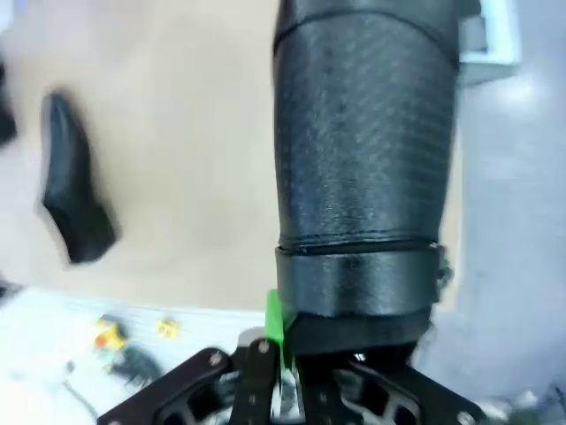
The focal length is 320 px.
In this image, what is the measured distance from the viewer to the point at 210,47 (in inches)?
12.29

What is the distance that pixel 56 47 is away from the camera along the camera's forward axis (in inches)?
13.75

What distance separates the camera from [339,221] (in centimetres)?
9.6

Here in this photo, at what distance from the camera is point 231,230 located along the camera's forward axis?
0.413m

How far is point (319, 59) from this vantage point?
90 millimetres

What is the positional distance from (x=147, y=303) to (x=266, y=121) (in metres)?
0.395

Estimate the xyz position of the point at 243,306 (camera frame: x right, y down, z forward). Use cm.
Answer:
(-5.9, 13.3, 46.7)

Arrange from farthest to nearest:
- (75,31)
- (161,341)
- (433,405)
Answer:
(161,341) > (75,31) > (433,405)

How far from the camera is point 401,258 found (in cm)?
9.1

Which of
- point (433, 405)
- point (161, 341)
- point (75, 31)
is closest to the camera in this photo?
point (433, 405)

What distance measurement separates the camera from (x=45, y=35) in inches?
13.51

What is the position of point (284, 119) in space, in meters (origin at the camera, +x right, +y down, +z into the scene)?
(0.000, -0.032, 0.101)

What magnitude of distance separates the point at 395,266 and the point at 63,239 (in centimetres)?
47.2

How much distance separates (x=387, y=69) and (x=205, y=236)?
1.234 feet

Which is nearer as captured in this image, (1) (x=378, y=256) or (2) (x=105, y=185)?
(1) (x=378, y=256)

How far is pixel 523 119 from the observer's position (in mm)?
371

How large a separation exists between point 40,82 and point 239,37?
0.364 m

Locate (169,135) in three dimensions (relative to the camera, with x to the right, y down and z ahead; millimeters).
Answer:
(-141, -102, 373)

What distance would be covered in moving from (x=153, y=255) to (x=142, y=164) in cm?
15.0

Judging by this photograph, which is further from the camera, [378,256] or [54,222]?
[54,222]

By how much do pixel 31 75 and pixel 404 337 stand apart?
2.019ft

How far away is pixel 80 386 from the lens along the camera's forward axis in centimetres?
98.9

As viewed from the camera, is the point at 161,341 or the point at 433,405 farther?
the point at 161,341
